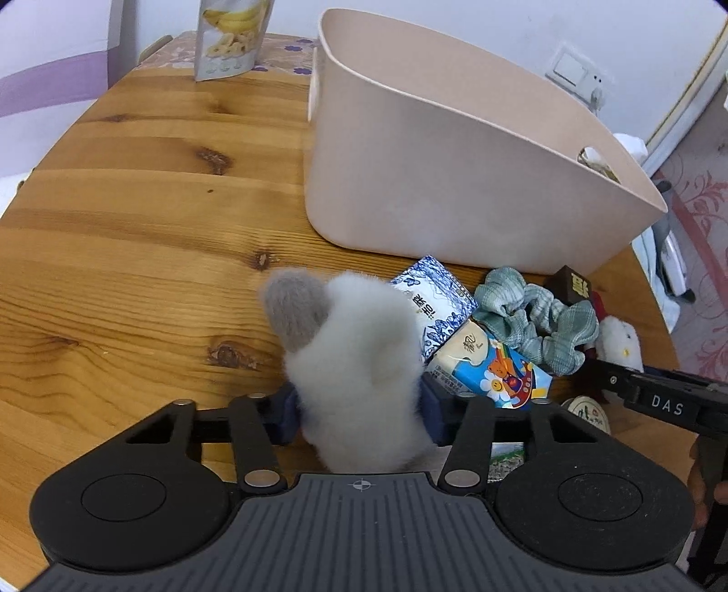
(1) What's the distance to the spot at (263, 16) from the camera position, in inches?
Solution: Roughly 11.3 in from the viewpoint.
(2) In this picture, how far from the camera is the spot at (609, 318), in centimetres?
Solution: Depth: 20.9 cm.
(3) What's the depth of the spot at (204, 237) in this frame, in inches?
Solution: I'd say 7.8 in.
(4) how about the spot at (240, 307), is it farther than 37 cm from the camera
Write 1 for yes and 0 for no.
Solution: 0
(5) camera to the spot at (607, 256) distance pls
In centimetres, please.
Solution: Estimated at 23.8 cm.
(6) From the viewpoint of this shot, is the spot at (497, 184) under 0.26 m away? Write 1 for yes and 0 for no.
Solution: 1
